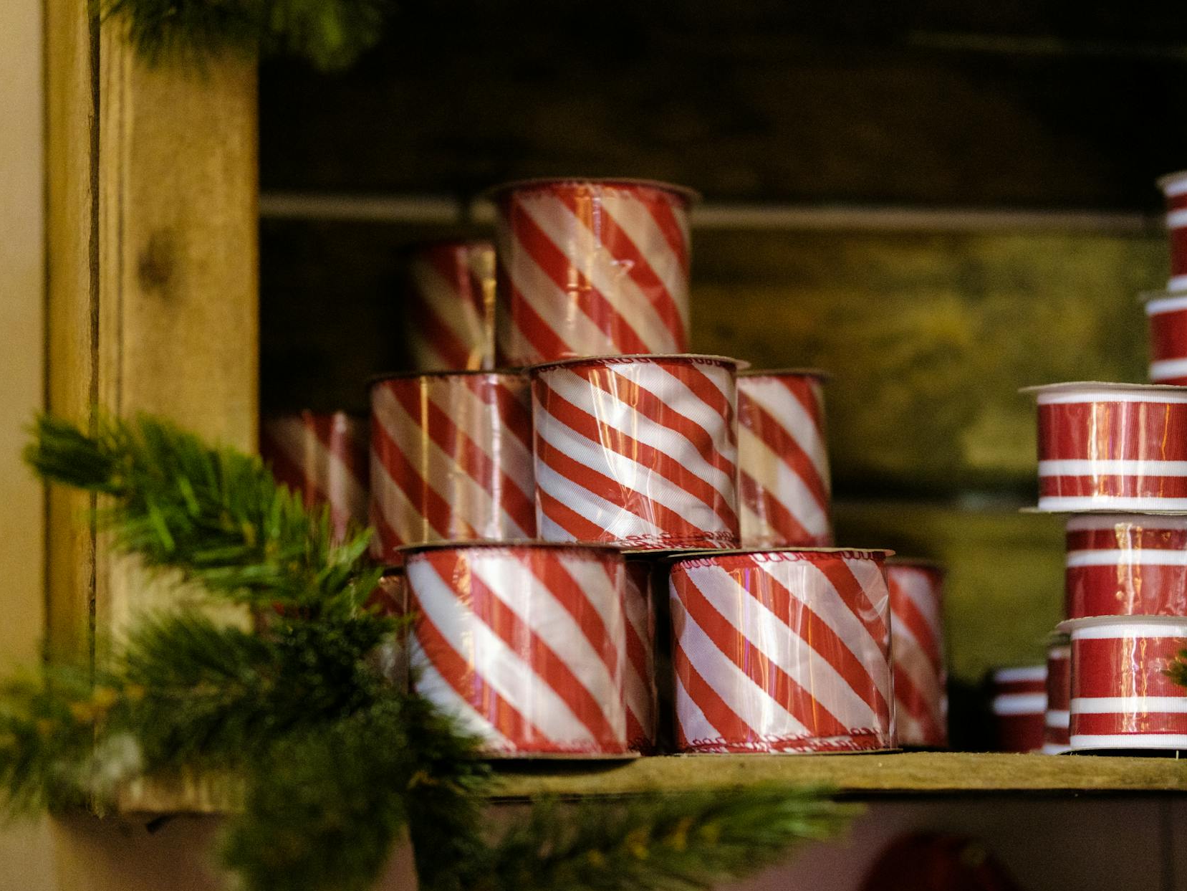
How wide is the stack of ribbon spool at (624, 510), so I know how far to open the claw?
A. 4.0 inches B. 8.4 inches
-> B. 8.4 inches
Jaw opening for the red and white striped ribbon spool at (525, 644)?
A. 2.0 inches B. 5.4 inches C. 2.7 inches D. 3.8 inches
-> C. 2.7 inches
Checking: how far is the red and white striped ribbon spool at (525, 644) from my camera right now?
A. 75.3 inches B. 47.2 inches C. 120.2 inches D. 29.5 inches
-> D. 29.5 inches
